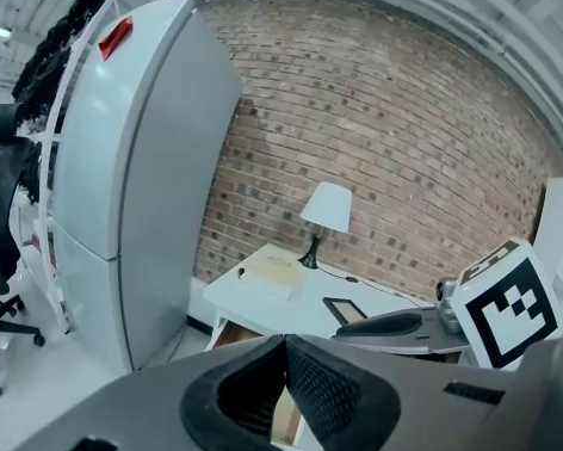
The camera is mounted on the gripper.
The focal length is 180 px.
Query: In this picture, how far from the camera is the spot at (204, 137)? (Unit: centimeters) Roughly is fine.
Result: 72cm.
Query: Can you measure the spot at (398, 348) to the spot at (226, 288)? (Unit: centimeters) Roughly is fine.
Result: 40cm.
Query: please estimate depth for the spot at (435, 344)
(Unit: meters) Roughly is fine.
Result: 0.10m.
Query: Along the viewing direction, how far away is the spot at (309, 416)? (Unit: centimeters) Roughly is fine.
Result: 6cm.
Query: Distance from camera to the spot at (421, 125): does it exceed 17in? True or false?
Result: True.
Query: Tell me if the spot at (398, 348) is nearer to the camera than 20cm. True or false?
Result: True.
